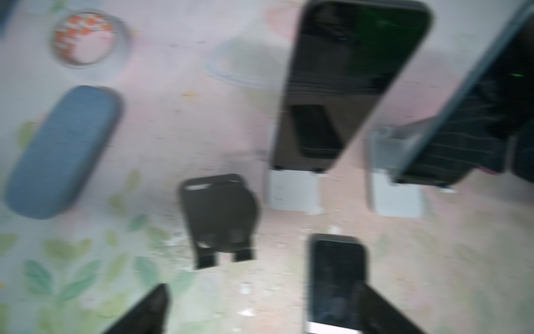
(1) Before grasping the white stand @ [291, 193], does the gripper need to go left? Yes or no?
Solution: No
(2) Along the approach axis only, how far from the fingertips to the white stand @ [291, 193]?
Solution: 15.0 cm
